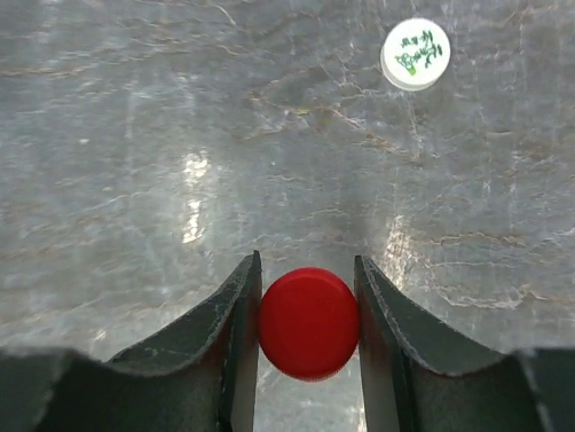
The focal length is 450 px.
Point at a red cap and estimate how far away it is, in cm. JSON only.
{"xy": [309, 309], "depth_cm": 12.9}
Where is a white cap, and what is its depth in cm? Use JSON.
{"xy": [416, 49], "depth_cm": 19.7}
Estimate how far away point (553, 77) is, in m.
0.205
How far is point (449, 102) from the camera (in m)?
0.208
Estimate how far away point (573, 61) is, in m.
0.205
